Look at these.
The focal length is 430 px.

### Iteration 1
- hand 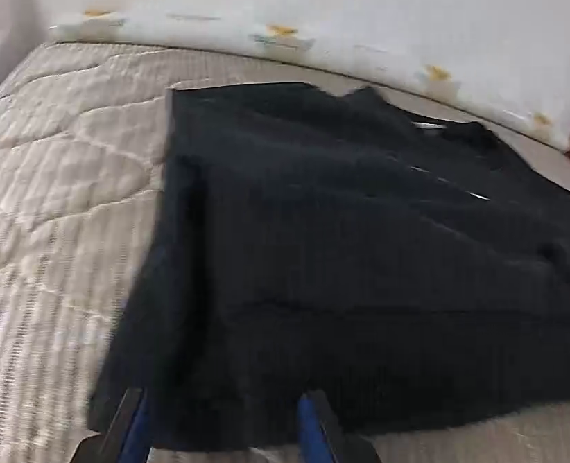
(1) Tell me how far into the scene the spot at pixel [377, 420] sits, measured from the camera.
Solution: The spot at pixel [377, 420] sits 189mm from the camera.

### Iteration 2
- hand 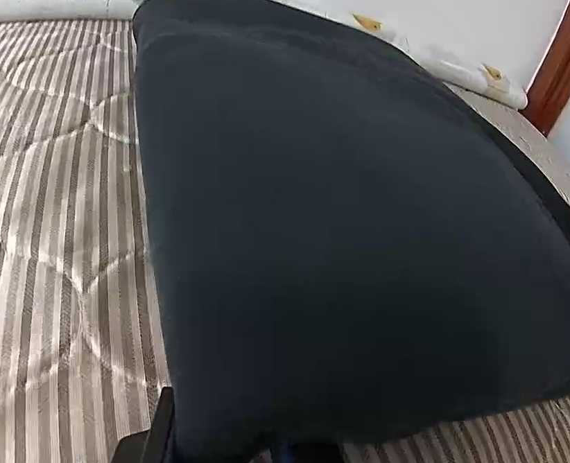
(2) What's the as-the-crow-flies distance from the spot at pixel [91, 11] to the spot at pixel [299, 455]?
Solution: The spot at pixel [299, 455] lies at a distance from the spot at pixel [91, 11] of about 459mm.
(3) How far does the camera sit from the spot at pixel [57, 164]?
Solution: Measured from the camera, the spot at pixel [57, 164] is 212mm away.
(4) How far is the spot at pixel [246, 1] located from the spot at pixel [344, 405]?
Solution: The direct distance between the spot at pixel [246, 1] and the spot at pixel [344, 405] works out to 316mm.
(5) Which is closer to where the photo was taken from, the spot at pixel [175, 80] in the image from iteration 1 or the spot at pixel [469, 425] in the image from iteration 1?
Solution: Looking at the spot at pixel [175, 80] in the image from iteration 1 and the spot at pixel [469, 425] in the image from iteration 1, what sits nearer the lens is the spot at pixel [469, 425] in the image from iteration 1.
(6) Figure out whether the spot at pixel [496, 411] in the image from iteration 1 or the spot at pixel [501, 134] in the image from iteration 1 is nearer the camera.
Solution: Measured from the camera, the closer of the spot at pixel [501, 134] in the image from iteration 1 and the spot at pixel [496, 411] in the image from iteration 1 is the spot at pixel [496, 411] in the image from iteration 1.
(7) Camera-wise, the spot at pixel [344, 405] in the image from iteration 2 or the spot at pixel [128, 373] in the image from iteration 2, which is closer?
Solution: From the camera's viewpoint, the closer of the spot at pixel [344, 405] in the image from iteration 2 and the spot at pixel [128, 373] in the image from iteration 2 is the spot at pixel [344, 405] in the image from iteration 2.
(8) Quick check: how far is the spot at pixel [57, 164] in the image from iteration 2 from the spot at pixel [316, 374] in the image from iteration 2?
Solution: A string stretched from the spot at pixel [57, 164] in the image from iteration 2 to the spot at pixel [316, 374] in the image from iteration 2 would measure 192mm.
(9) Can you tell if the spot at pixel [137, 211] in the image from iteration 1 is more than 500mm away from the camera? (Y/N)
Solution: N
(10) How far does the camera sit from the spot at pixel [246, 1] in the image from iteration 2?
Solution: The distance between the lens and the spot at pixel [246, 1] in the image from iteration 2 is 309mm.
